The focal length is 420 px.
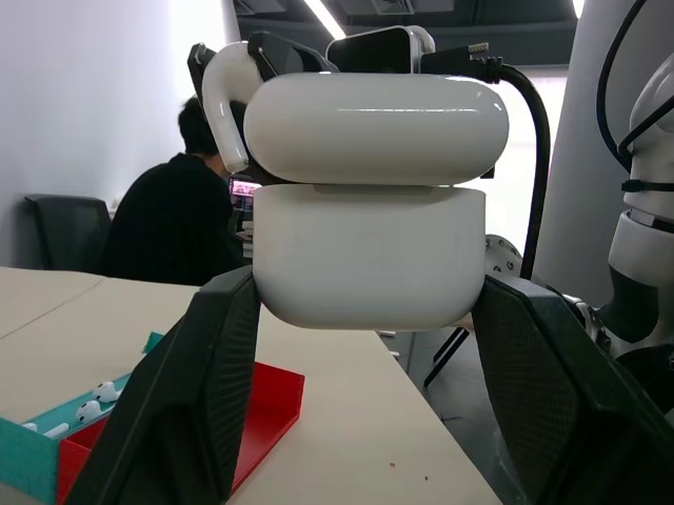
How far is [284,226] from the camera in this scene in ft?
0.28

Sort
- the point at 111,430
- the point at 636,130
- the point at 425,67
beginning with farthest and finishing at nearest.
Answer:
the point at 636,130, the point at 425,67, the point at 111,430

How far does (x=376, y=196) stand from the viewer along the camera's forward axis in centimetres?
8.5

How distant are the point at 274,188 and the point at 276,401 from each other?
30.3cm

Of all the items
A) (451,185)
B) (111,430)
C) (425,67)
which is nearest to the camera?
(111,430)

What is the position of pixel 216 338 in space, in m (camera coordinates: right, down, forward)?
(-0.019, 0.014, 0.067)

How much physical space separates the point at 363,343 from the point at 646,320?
346 mm

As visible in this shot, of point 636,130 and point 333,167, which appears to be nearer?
point 333,167

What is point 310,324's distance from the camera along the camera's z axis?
89 mm

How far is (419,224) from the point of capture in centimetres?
8.5

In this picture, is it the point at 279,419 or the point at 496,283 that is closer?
the point at 496,283

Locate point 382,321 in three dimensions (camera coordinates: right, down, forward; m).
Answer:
(0.010, 0.014, 0.088)

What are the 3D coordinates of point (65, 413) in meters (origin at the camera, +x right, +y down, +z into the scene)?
(-0.185, 0.110, 0.281)

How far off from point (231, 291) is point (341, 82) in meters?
0.04

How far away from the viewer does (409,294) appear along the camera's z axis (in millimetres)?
86

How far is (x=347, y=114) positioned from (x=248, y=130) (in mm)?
19

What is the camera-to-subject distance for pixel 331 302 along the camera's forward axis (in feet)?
0.28

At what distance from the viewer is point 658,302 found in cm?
30.5

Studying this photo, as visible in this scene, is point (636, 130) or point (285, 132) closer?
point (285, 132)

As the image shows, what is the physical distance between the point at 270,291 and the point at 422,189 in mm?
38

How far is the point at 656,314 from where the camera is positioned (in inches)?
12.00

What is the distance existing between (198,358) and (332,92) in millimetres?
50

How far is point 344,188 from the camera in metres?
0.09
